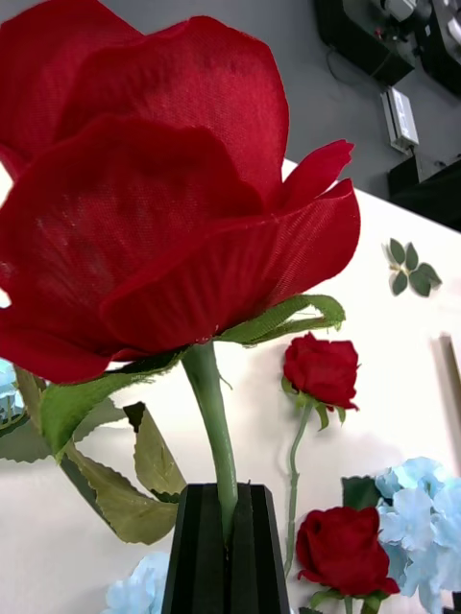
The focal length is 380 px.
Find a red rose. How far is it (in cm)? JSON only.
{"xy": [346, 551], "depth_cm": 31.8}
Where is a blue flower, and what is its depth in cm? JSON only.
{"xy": [146, 589], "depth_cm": 27.6}
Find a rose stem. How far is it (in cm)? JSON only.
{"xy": [290, 540], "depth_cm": 35.6}
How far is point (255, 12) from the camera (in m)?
1.910
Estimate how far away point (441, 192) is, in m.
1.156
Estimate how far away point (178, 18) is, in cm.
157.9
